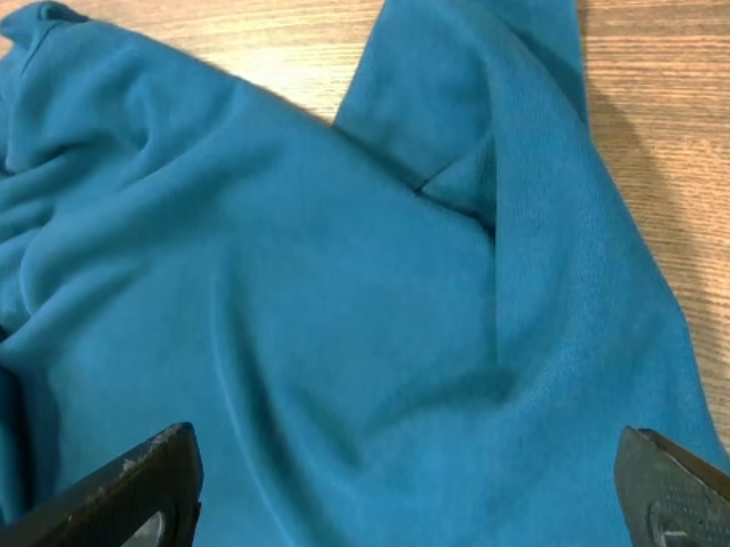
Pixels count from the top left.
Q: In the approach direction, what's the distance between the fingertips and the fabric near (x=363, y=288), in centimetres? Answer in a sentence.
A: The forward offset of the fabric near (x=363, y=288) from the gripper's fingertips along the tool axis is 17.5 cm.
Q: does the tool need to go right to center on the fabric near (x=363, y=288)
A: No.
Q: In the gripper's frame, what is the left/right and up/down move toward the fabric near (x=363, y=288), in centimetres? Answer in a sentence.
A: It's 3.1 cm left and 5.8 cm down in the gripper's frame.
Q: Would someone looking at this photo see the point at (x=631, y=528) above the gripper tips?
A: No.
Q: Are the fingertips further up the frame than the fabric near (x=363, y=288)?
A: No.
